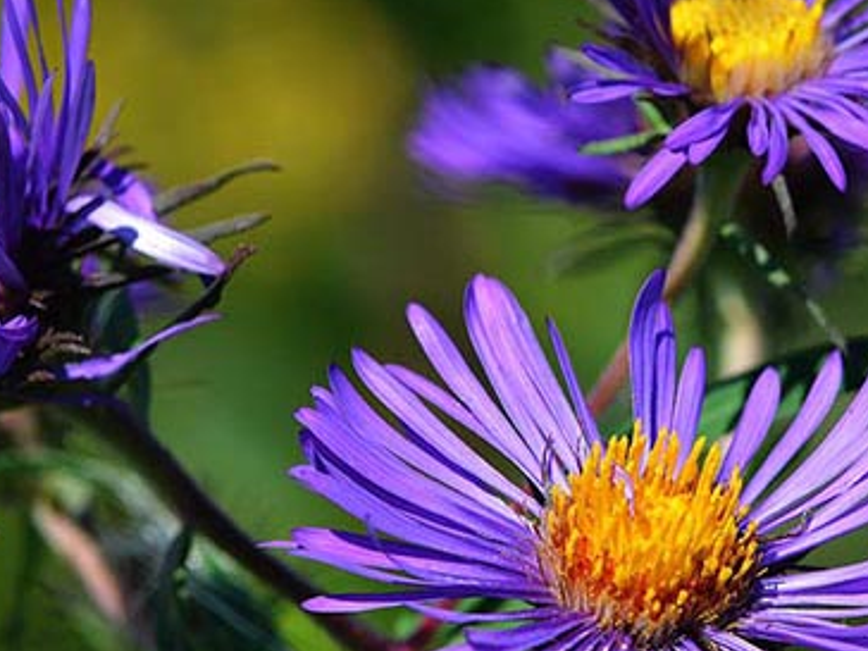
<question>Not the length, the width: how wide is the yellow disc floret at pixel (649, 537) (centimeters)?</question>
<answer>1.2 centimeters</answer>
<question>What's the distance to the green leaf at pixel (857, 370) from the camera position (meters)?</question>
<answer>0.178 meters</answer>
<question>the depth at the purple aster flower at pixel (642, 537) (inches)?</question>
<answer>6.5 inches</answer>
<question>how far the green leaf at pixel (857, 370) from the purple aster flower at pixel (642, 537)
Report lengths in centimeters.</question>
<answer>2.1 centimeters</answer>
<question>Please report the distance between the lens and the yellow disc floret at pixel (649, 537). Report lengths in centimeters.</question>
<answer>16.5 centimeters</answer>
